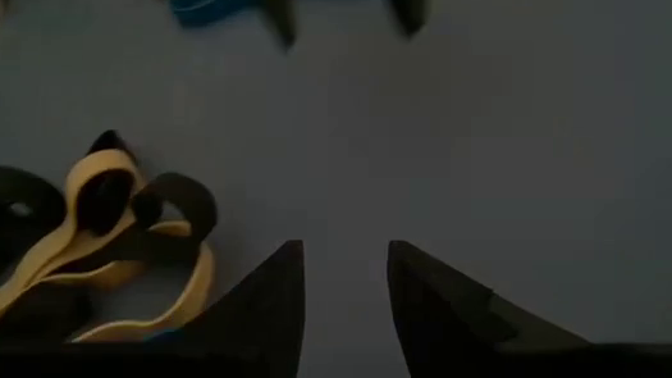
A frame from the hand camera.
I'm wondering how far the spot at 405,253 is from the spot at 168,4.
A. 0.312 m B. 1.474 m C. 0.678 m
A
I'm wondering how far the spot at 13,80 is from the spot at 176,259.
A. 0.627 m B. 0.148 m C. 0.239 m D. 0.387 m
C
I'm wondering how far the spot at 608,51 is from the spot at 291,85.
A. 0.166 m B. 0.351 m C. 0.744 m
A
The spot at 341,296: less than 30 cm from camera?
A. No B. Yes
B
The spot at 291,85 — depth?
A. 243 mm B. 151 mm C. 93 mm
A
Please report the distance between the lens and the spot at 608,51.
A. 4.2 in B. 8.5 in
B
